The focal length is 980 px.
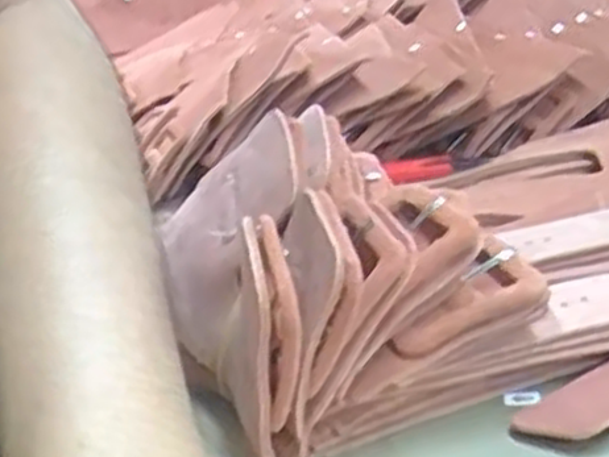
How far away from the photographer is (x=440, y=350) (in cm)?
29.9

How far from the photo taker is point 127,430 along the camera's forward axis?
9.37 inches

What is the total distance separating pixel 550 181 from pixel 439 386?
18.4cm

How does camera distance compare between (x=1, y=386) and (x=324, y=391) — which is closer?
(x=1, y=386)

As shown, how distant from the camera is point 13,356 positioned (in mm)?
254

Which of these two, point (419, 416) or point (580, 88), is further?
point (580, 88)

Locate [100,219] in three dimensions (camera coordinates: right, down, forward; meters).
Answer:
(-0.059, -0.003, 0.282)

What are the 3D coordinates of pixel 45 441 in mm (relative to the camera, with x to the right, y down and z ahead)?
(-62, 51, 234)

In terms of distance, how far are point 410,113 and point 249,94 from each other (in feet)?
0.290

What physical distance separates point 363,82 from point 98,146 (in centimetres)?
25.4

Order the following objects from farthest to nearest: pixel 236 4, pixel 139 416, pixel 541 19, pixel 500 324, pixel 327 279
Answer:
pixel 236 4, pixel 541 19, pixel 500 324, pixel 327 279, pixel 139 416

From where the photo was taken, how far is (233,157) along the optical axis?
34.9 cm

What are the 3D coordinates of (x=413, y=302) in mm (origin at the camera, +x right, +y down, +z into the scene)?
(33, 23, 301)

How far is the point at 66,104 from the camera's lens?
0.304m

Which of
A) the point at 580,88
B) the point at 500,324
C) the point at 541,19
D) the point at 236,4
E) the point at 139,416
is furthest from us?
the point at 236,4

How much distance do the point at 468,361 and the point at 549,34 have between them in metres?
0.325

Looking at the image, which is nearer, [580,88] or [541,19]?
[580,88]

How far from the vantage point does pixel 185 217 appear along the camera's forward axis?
365mm

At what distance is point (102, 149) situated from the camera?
11.79 inches

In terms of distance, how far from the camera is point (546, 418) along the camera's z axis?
308 millimetres

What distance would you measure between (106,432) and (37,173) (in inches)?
3.45

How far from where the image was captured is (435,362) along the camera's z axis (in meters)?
0.303
